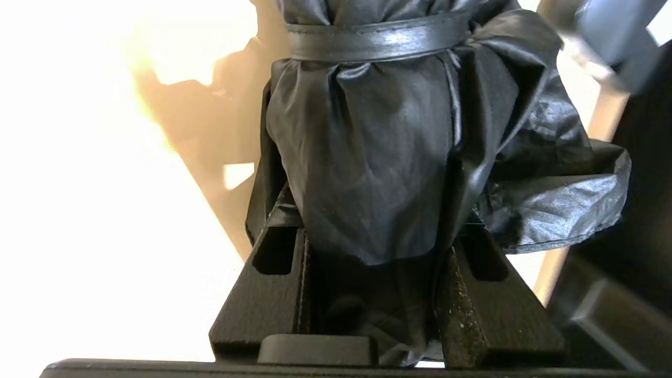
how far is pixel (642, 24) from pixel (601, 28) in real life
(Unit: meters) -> 0.027 m
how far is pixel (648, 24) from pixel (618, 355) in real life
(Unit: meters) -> 0.640 m
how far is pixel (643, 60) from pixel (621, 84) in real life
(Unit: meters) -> 0.014 m
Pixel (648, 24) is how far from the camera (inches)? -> 6.5 in
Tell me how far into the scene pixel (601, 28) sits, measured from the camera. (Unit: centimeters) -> 15.8 cm
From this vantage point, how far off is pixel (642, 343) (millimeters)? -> 552 mm
